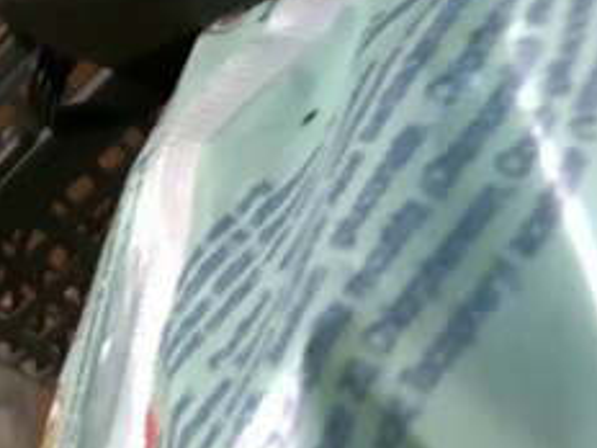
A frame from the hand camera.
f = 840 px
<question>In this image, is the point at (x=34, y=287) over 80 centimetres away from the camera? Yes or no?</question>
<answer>No</answer>
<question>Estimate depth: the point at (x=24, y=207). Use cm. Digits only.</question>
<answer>42.2</answer>
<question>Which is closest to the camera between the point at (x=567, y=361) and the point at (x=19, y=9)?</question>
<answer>point at (x=567, y=361)</answer>
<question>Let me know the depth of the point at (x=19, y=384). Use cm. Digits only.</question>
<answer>100.8</answer>
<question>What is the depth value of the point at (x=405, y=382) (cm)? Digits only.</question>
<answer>4.6</answer>
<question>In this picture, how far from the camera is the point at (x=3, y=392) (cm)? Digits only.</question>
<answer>100.5</answer>
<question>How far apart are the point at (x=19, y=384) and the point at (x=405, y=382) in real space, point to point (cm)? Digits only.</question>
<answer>104.5</answer>
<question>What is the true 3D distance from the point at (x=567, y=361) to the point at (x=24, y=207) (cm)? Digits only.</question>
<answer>40.7</answer>
